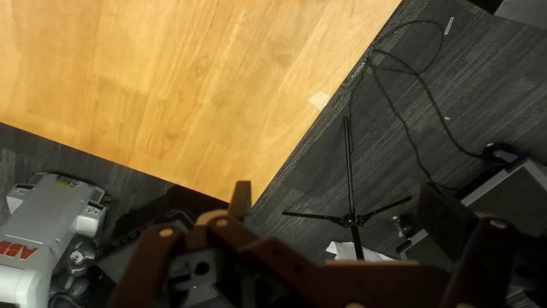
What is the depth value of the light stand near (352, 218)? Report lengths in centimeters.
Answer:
Around 129.5 cm.
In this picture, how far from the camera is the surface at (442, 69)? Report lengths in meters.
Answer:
The camera is 1.163 m from the surface at (442, 69).
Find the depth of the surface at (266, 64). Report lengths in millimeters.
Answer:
It's about 404 mm away.
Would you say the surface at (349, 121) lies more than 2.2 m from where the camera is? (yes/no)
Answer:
no
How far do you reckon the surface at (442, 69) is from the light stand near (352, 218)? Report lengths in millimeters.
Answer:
Around 665 mm, point to point.
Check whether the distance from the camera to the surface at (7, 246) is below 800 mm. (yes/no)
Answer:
no
